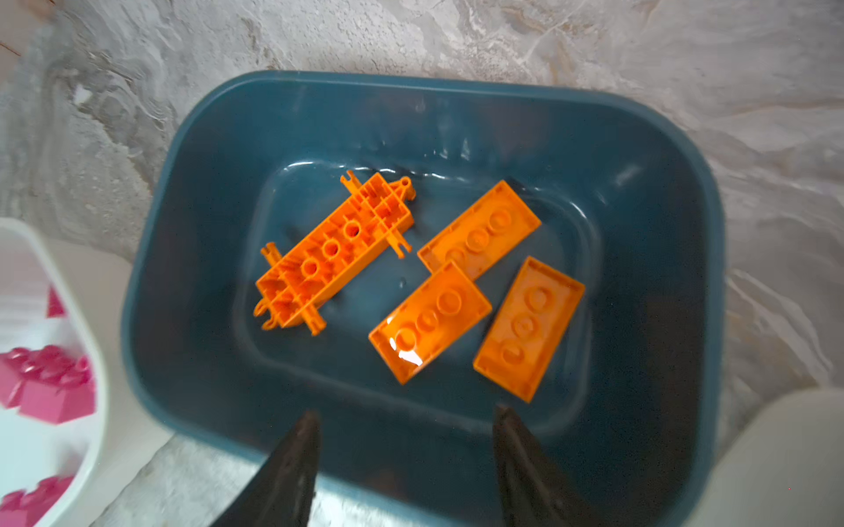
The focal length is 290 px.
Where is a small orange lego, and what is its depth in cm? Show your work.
Pixel: (446, 306)
Edge pixels: (383, 358), (473, 283)
Size in the image = sqrt((473 - 383)**2 + (358 - 283)**2) = 117 px
True size ~ 6.2 cm
Distance from the camera = focal length * true size / size in the image = 290 * 6.2 / 117 = 15.4 cm
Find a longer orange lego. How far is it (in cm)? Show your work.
Pixel: (534, 315)
Edge pixels: (500, 385), (557, 271)
Size in the image = sqrt((557 - 500)**2 + (385 - 271)**2) = 127 px
True size ~ 6.4 cm
Distance from the camera = focal length * true size / size in the image = 290 * 6.4 / 127 = 14.6 cm
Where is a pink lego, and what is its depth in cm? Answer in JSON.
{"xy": [57, 398], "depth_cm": 18.0}
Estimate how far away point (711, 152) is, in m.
0.168
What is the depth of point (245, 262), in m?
0.199
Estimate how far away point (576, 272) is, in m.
0.165
